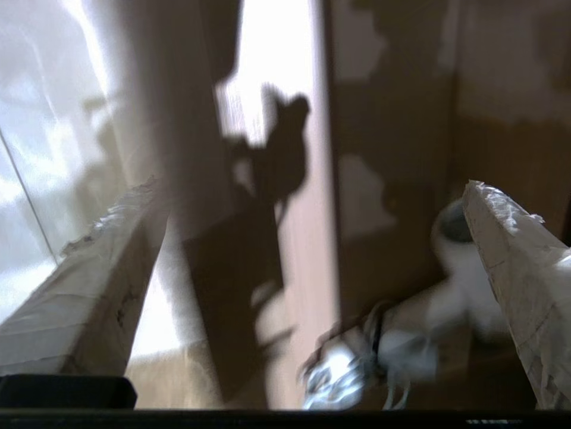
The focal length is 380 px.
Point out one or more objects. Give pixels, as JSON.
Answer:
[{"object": "white hair dryer", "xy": [457, 280]}]

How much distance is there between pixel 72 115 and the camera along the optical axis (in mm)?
255

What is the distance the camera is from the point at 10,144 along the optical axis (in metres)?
0.253

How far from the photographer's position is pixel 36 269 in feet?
0.974

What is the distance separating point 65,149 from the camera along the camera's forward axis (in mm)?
264

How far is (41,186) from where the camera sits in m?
0.269

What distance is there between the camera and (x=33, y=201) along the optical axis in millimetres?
272
